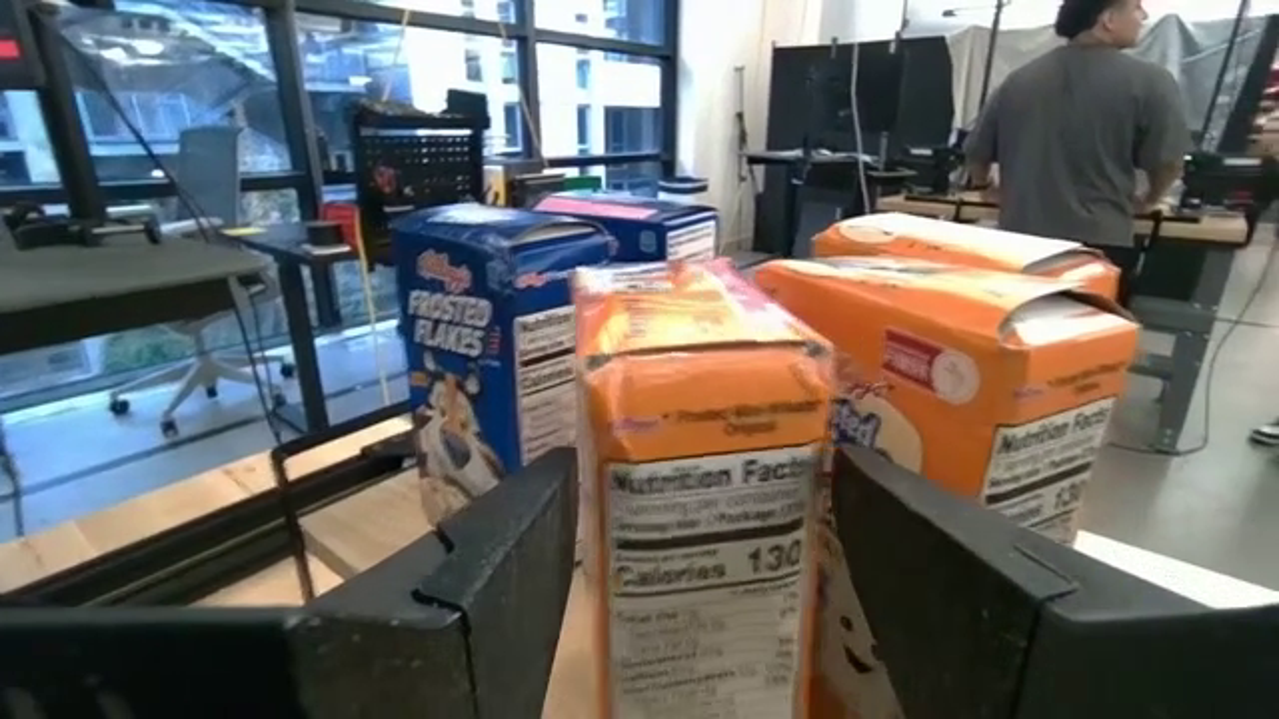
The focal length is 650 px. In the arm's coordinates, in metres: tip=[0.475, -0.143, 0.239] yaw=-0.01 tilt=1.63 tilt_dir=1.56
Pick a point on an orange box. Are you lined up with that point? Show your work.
Orange box: pixel (704, 368)
Where the gripper would land if lowered vertically: (715, 469)
Offset right in the picture ≈ -0.002 m
Offset up in the picture ≈ -0.010 m (measured in the arm's xy plane; from this camera angle, the point appears above the landing spot)
Picture right, in the arm's axes = (cos(yaw), sin(yaw)) = (cos(-0.01), sin(-0.01)) = (1.000, -0.010)
Picture up, in the arm's axes = (-sin(yaw), cos(yaw)) = (0.010, 1.000)
Move = offset right × picture right + offset up × picture up = -0.002 × (1.000, -0.010) + (-0.010) × (0.010, 1.000) = (-0.002, -0.010) m
Target = tip + move = (0.475, -0.143) + (-0.002, -0.010) = (0.473, -0.153) m
Length of the move = √((-0.002)² + (-0.010)²) = 0.010 m
Lined up (within 0.02 m)? 0.010 < 0.02, so yes
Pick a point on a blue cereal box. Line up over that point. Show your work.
Blue cereal box: pixel (664, 230)
Where the gripper would land if lowered vertically: (715, 469)
Offset right in the picture ≈ -0.005 m
Offset up in the picture ≈ 0.142 m
Picture right, in the arm's axes = (cos(yaw), sin(yaw)) = (cos(-0.01), sin(-0.01)) = (1.000, -0.010)
Picture up, in the arm's axes = (-sin(yaw), cos(yaw)) = (0.010, 1.000)
Move = offset right × picture right + offset up × picture up = -0.005 × (1.000, -0.010) + 0.142 × (0.010, 1.000) = (-0.004, 0.142) m
Target = tip + move = (0.475, -0.143) + (-0.004, 0.142) = (0.471, -0.001) m
Length of the move = √((-0.004)² + 0.142²) = 0.142 m
Already lined up (within 0.02 m)? 0.142 ≥ 0.02, so no
